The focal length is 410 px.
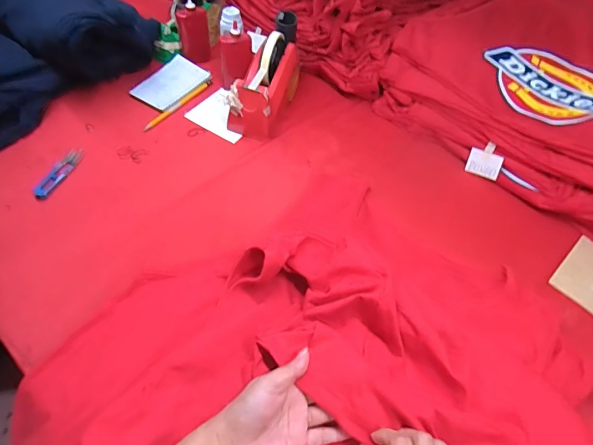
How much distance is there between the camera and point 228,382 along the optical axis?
1.450ft

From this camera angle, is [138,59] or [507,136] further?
[138,59]

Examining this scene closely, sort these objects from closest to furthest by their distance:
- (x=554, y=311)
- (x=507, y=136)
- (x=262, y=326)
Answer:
(x=262, y=326)
(x=554, y=311)
(x=507, y=136)

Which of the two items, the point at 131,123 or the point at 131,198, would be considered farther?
the point at 131,123

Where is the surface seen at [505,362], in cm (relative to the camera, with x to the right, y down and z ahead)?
(23.8, 16.0, 46.3)

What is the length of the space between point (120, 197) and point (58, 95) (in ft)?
0.84

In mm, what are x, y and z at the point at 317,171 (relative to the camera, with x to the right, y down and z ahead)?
(35, -84, 669)

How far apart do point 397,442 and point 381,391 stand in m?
0.06

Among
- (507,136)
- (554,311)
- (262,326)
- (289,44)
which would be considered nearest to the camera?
(262,326)

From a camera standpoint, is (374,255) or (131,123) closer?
(374,255)

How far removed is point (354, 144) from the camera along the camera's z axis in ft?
2.35

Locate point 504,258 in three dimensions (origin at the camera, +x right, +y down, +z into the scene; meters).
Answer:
(0.303, 0.053, 0.591)

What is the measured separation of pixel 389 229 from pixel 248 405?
336 mm

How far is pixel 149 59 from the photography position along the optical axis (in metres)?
0.77

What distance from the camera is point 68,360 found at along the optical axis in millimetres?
451

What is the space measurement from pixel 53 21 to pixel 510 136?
2.454 feet

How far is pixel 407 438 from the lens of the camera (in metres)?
0.37

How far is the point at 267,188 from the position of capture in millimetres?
636

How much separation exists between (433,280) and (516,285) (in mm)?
120

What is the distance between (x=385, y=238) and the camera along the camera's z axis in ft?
1.97

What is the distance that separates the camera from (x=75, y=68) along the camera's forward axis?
0.68 m

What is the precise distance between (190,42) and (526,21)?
0.62m

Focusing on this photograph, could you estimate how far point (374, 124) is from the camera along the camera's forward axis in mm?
758
